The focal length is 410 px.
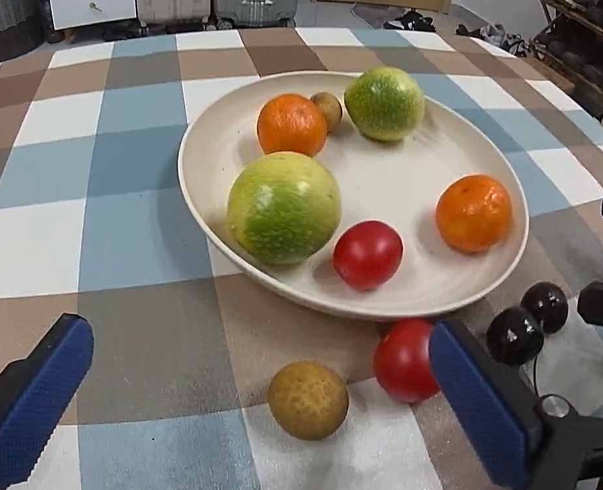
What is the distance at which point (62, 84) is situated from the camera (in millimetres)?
344

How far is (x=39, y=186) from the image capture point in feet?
0.816

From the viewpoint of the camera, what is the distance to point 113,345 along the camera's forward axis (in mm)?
184

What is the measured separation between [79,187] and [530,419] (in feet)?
0.931

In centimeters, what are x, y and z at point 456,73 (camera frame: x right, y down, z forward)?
(20.3, -21.2, 45.6)

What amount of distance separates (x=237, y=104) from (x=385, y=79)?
0.116 metres

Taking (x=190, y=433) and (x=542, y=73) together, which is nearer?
(x=190, y=433)

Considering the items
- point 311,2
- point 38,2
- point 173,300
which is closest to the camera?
point 173,300

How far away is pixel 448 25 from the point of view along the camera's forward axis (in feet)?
7.749

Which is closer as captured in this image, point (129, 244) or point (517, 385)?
point (517, 385)

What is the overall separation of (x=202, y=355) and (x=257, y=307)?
0.040m

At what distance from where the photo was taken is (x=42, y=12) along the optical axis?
1.498 metres

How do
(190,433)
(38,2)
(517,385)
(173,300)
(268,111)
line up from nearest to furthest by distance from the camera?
(517,385)
(190,433)
(173,300)
(268,111)
(38,2)

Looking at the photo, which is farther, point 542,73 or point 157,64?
point 542,73

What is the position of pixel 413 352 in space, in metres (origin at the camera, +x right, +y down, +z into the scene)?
(0.049, 0.047, 0.168)

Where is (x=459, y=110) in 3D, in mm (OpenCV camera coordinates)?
(170, -137, 388)

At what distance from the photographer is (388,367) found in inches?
6.72

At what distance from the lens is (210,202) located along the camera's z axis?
0.803 ft

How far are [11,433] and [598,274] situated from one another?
0.357m

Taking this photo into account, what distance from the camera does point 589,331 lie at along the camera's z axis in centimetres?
23.6

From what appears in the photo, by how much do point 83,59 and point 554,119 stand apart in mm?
582

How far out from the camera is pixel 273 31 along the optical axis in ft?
1.542

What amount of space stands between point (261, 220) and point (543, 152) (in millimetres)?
334
